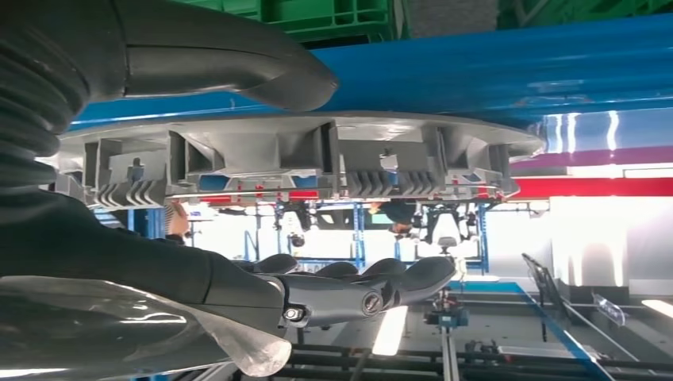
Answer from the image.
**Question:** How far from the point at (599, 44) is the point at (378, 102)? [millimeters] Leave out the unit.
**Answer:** 138

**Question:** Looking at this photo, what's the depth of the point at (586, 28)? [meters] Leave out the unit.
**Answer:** 0.213

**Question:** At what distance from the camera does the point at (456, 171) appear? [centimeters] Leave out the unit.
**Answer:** 29.2

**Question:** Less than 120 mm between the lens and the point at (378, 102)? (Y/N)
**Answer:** N

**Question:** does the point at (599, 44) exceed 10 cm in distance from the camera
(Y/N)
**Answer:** Y

